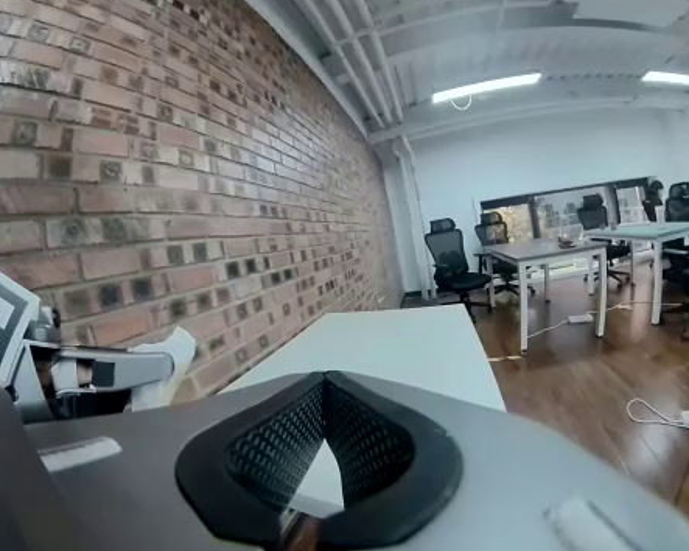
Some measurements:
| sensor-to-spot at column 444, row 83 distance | 2.4 metres |
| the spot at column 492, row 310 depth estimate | 2.6 metres |
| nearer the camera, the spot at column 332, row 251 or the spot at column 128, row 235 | the spot at column 128, row 235 |
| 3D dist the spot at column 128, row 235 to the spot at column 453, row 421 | 0.6 metres |
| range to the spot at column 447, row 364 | 0.5 metres |
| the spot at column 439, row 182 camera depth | 3.4 metres |
